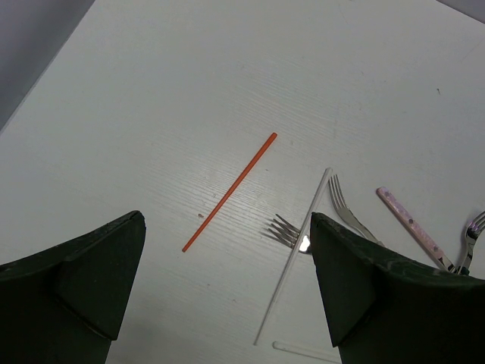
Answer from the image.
Q: How far to go forward till I'm level with the patterned handle at pixel (x=425, y=240)?
A) 172 mm B) 110 mm C) 71 mm D) 267 mm
A: B
Q: What distance is the silver fork at pixel (x=342, y=210) from the robot's fingertips?
A) 1204 mm B) 575 mm C) 2522 mm D) 275 mm
A: D
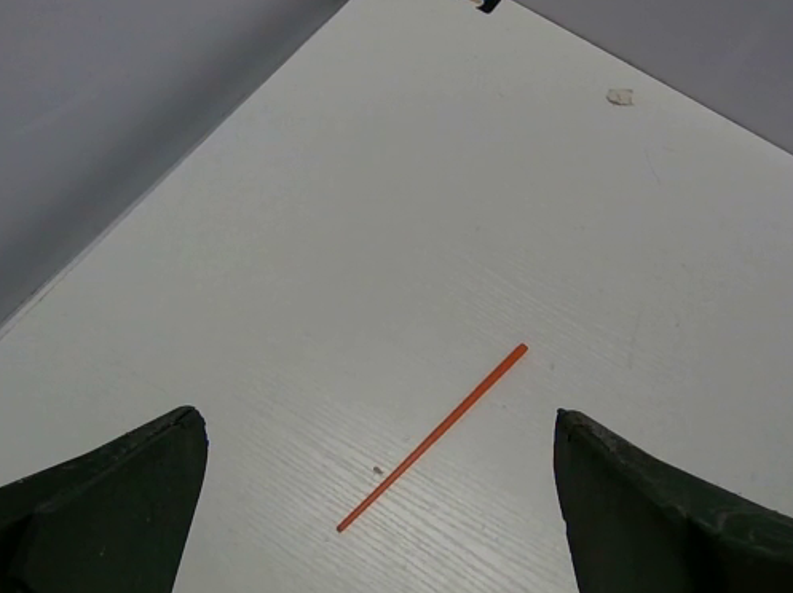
Q: How far to go forward till I'm level with the red chopstick at pixel (x=516, y=354)?
A) 208 mm B) 104 mm
A: A
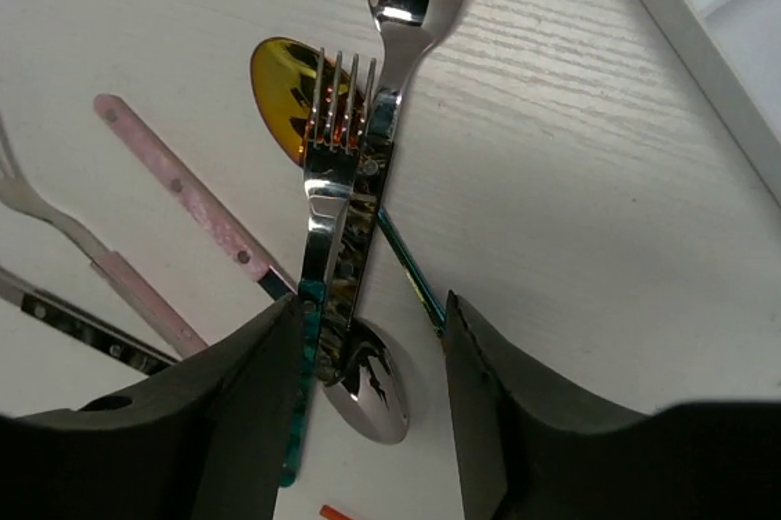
Q: How far to go forward till I'm level with the patterned handle at pixel (x=112, y=266)?
A) 136 mm B) 348 mm C) 217 mm D) 85 mm
A: D
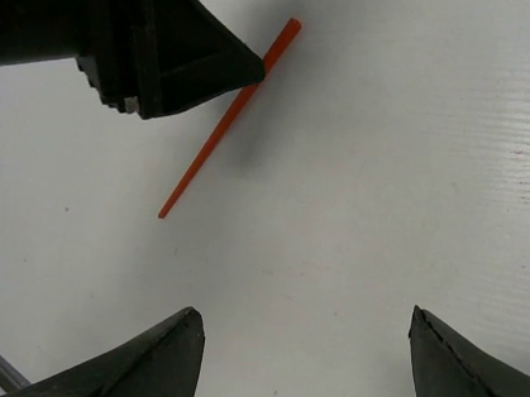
Q: How far to go forward till I'm level with the smooth orange-red chopstick at pixel (x=282, y=42)?
A) 473 mm B) 229 mm C) 979 mm
A: B
